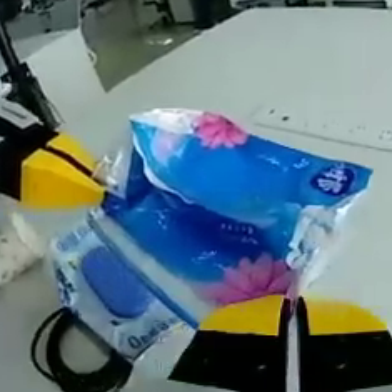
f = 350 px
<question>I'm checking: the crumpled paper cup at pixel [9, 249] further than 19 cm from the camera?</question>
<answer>Yep.</answer>
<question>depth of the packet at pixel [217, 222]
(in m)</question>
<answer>0.159 m.</answer>
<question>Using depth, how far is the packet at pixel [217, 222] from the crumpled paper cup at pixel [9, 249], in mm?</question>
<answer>354 mm.</answer>
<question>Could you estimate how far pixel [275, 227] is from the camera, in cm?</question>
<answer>14.3 cm.</answer>
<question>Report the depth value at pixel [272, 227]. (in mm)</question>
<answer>144 mm.</answer>
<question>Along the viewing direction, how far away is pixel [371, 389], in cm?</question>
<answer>5.6 cm.</answer>
